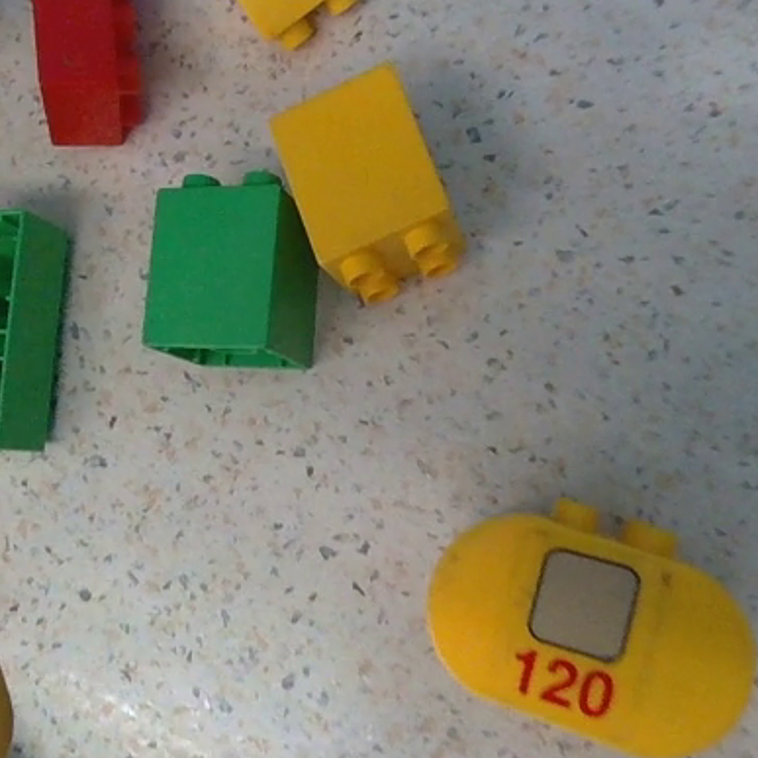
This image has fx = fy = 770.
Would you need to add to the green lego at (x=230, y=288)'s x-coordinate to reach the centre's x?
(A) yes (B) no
A
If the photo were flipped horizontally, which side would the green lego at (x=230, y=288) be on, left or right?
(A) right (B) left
A
